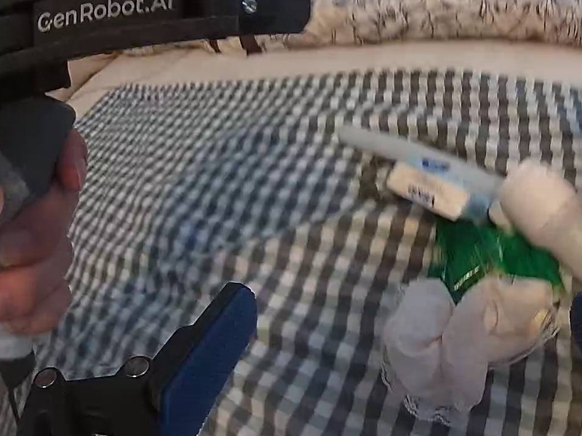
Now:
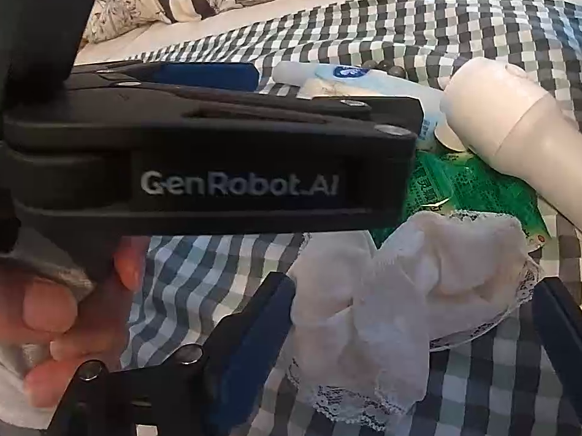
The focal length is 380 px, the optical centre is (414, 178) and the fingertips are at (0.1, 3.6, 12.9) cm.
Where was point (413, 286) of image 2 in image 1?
[482, 328]
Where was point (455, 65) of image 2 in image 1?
[499, 150]
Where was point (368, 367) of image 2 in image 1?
[449, 382]
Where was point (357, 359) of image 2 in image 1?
[440, 377]
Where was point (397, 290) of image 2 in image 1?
[472, 331]
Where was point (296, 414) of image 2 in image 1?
[384, 415]
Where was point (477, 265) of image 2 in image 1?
[520, 314]
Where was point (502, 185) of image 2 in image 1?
[535, 253]
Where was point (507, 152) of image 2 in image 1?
[543, 234]
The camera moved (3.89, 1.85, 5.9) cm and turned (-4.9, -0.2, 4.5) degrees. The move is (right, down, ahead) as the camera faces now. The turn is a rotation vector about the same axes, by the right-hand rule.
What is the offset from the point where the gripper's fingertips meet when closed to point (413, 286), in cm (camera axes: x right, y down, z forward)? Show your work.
Same point in image 1: (482, 328)
Lens distortion: too large to triangulate
Depth by eye: about 11.4 cm
Right of the camera = (x - centre x) * depth / focal length = (413 - 414) * 11.4 / 380 = 0.0 cm
Down from the camera = (y - centre y) * depth / focal length = (286 - 178) * 11.4 / 380 = 3.2 cm
From the fingertips = (right, down, depth) - fingertips = (0.0, 3.2, 11.4) - (0.1, 3.6, 12.9) = (-0.1, -0.4, -1.5) cm
Between the fingers? yes
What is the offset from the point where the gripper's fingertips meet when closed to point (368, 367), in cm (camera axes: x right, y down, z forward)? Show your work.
Same point in image 1: (449, 382)
Lens distortion: too large to triangulate
Depth by eye: about 10.9 cm
Right of the camera: about -1.5 cm
Down from the camera: about 6.0 cm
From the fingertips = (right, down, depth) - fingertips = (-1.5, 6.0, 10.9) - (0.1, 3.6, 12.9) = (-1.6, 2.4, -2.0) cm
Between the fingers? maybe
